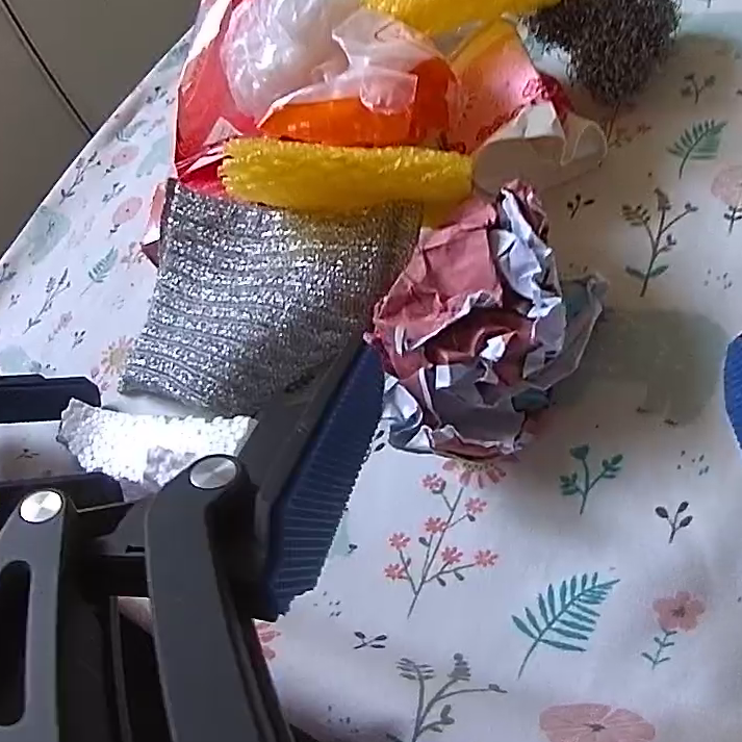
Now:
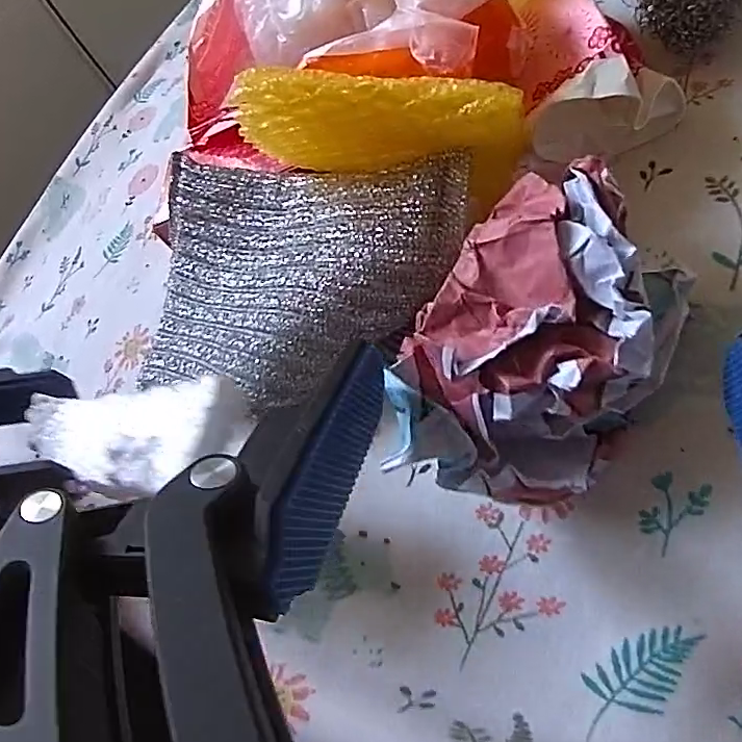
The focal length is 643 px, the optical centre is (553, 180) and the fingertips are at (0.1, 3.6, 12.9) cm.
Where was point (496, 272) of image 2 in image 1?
[440, 271]
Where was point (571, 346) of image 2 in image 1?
[498, 325]
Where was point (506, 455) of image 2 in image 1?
[446, 420]
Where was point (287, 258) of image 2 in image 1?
[261, 280]
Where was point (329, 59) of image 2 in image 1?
[294, 107]
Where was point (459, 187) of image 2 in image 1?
[409, 232]
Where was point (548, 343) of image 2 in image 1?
[479, 324]
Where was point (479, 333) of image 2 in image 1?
[425, 318]
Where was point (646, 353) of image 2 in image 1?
[558, 331]
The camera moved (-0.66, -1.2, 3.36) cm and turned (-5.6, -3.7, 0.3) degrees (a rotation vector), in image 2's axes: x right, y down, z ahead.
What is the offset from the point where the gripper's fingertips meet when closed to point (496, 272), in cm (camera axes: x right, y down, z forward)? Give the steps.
Match in image 1: (440, 271)
Lens distortion: small
Corrected for the turn = (440, 271) rotated by (5.6, 3.7, -0.3) degrees = (484, 207)
Disparity in y = 207 - 272 = -65 px
Pixels from centre = 207 - 180 = 27 px
Depth = (focal length * move down - pixels from centre * move ahead) / disparity = (643 * (-1.2) - 27 * 3.36) / (-65) = (-771.6 - 90.72) / (-65) = -862.32 / (-65) = 13.3 cm
Right of the camera = (x - centre x) * depth / focal length = (496 - 553) * 13.3 / 643 = -1.2 cm
Down from the camera = (y - centre y) * depth / focal length = (272 - 180) * 13.3 / 643 = 1.9 cm
From the fingertips = (right, down, depth) - fingertips = (-1.2, 1.9, 13.3) - (0.1, 3.6, 12.9) = (-1.3, -1.7, 0.4) cm
Between the fingers? maybe
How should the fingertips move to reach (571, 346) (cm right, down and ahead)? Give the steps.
Match in image 1: (498, 325)
Lens distortion: small
Corrected for the turn = (498, 325) rotated by (5.6, 3.7, -0.3) degrees = (541, 260)
Disparity in y = 260 - 346 = -86 px
Pixels from centre = 260 - 180 = 80 px
Depth = (focal length * move down - pixels from centre * move ahead) / disparity = (643 * (-1.2) - 80 * 3.36) / (-86) = (-771.6 - 268.8) / (-86) = -1040.4 / (-86) = 12.1 cm
Right of the camera = (x - centre x) * depth / focal length = (571 - 553) * 12.1 / 643 = 0.3 cm
Down from the camera = (y - centre y) * depth / focal length = (346 - 180) * 12.1 / 643 = 3.1 cm
From the fingertips = (right, down, depth) - fingertips = (0.3, 3.1, 12.1) - (0.1, 3.6, 12.9) = (0.2, -0.5, -0.8) cm
Between the fingers? yes
